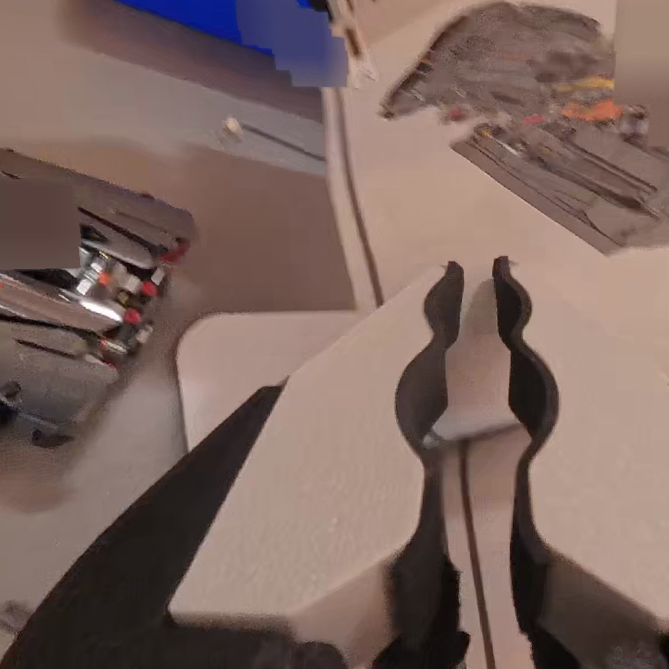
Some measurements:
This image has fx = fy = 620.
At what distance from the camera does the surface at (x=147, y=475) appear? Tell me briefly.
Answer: From the lens, the surface at (x=147, y=475) is about 346 mm away.
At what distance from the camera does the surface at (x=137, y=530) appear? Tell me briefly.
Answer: From the lens, the surface at (x=137, y=530) is about 79 mm away.
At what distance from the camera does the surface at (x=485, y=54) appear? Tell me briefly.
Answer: From the lens, the surface at (x=485, y=54) is about 198 mm away.
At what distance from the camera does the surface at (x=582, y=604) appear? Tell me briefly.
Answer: From the lens, the surface at (x=582, y=604) is about 64 mm away.
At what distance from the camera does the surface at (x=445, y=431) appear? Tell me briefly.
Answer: From the lens, the surface at (x=445, y=431) is about 166 mm away.
